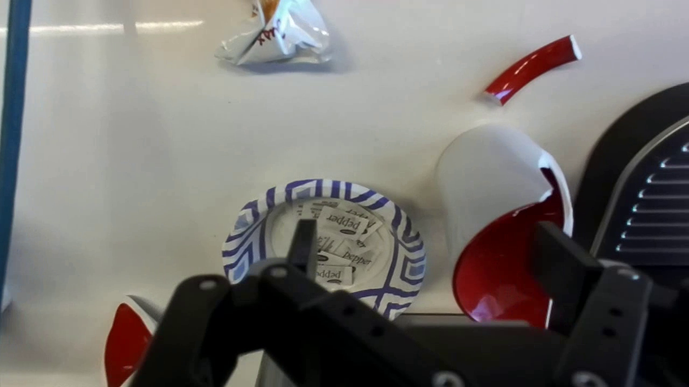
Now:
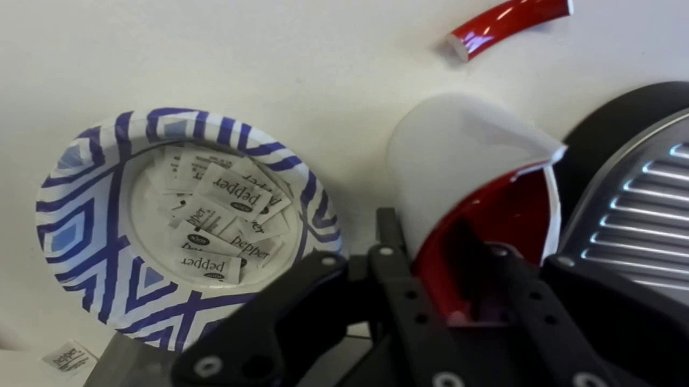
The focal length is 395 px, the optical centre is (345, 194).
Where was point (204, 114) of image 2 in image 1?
[320, 181]
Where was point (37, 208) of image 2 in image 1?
[223, 255]
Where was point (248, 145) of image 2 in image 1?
[352, 196]
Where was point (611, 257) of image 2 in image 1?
[647, 235]
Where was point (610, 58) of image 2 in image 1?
[623, 76]
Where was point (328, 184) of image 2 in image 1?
[404, 205]
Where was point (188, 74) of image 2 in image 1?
[299, 149]
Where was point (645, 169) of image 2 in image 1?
[663, 165]
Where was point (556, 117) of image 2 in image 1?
[586, 127]
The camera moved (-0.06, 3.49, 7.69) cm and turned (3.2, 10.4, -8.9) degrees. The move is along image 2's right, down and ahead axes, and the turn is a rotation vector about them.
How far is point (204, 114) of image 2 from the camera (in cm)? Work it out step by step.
Same point in image 1: (320, 181)
Lens distortion: small
With the camera's turn undone = (320, 181) rotated by (-3.2, -10.4, 8.9) degrees = (247, 193)
Parallax in y = 193 − 114 = 79 px
Pixels from centre = 193 − 194 = -1 px
Depth = (focal length × move down − pixels from centre × move ahead) ÷ parallax = (395 × 3.49 − (-1) × 7.69) ÷ 79 = (1378.55 − (-7.69)) ÷ 79 = 1386.24 ÷ 79 = 17.5 cm
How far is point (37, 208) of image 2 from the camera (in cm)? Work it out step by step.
Same point in image 1: (223, 255)
Lens distortion: small
With the camera's turn undone = (223, 255) rotated by (-3.2, -10.4, 8.9) degrees = (127, 256)
Parallax in x = 127 − 37 = 90 px
Pixels from centre = 127 − 345 = -218 px
Depth = (focal length × move right − pixels from centre × move ahead) ÷ parallax = (395 × (-0.06) − (-218) × 7.69) ÷ 90 = (-23.7 − (-1676.42)) ÷ 90 = 1652.72 ÷ 90 = 18.4 cm
